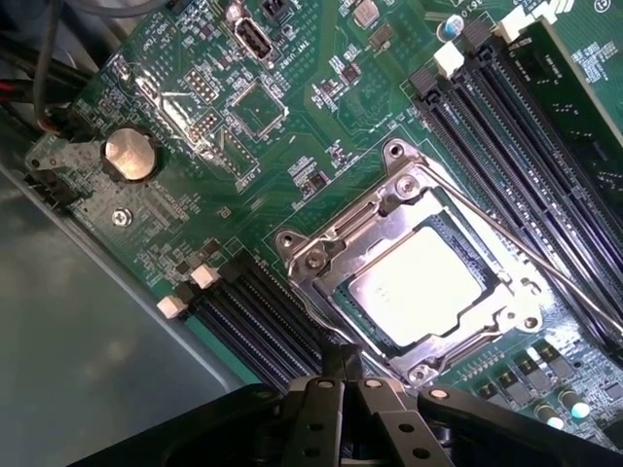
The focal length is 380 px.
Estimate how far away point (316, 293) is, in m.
0.162
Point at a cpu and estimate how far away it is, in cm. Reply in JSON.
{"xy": [417, 285], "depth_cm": 15.4}
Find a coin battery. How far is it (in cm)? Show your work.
Position in the image: (129, 156)
Edge pixels: (112, 133), (151, 172)
Apparent span = sqrt((151 - 112)^2 + (172 - 133)^2) = 55 px
True span: about 2.0 cm
Distance = focal length * true span / apparent span = 380 * 2.0 / 55 = 13.8 cm
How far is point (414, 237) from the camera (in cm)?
14.9
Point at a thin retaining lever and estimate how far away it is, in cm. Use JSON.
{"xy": [531, 255], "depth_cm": 13.3}
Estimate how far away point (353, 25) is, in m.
0.135
